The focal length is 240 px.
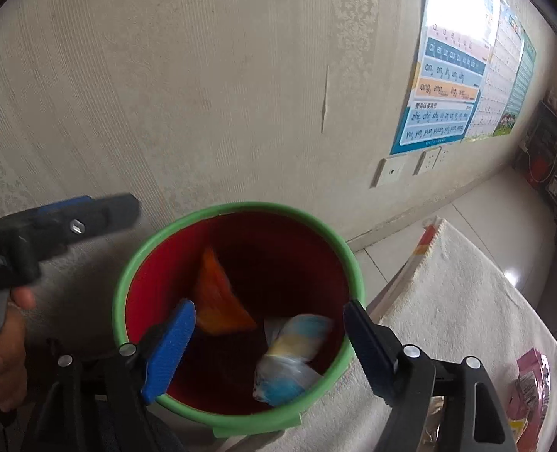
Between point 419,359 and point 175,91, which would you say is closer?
point 419,359

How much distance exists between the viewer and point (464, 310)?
0.685ft

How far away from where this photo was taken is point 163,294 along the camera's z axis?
10.80 inches

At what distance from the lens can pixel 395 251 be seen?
30.90 inches

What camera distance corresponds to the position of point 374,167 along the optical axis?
49.0 cm

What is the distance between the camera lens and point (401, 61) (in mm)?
289

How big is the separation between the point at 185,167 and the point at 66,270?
305mm

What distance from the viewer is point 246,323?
0.272 metres

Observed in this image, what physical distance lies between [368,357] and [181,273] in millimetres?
280

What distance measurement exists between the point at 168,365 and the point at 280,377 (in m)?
0.119

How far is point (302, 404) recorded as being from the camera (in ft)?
0.456

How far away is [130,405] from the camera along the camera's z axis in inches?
1.65

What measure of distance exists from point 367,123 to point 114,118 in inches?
15.32

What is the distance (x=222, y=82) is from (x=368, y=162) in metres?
0.342

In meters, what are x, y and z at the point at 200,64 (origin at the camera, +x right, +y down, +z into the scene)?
(-0.082, -0.178, 0.205)

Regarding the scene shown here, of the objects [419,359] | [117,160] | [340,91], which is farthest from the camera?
[340,91]

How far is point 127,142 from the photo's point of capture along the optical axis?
0.229 m

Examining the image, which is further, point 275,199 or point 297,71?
point 275,199

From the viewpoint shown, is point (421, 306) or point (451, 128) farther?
point (451, 128)

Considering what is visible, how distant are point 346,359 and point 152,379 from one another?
5.81 inches

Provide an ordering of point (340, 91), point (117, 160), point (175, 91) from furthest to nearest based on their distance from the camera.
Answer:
point (340, 91) → point (117, 160) → point (175, 91)

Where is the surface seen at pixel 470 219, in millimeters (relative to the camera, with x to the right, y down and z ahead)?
(936, -51, 876)

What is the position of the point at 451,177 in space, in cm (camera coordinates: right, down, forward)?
(69.0, -20.4, 75.0)
